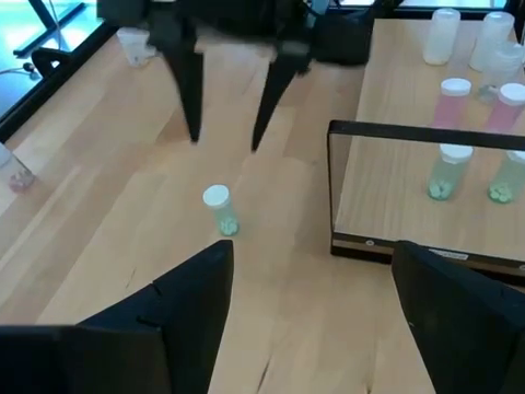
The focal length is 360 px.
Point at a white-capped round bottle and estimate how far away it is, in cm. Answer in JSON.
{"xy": [438, 49], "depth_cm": 46.6}
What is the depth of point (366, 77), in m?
0.48
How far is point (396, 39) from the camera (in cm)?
52.6
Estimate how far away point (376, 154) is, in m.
0.39
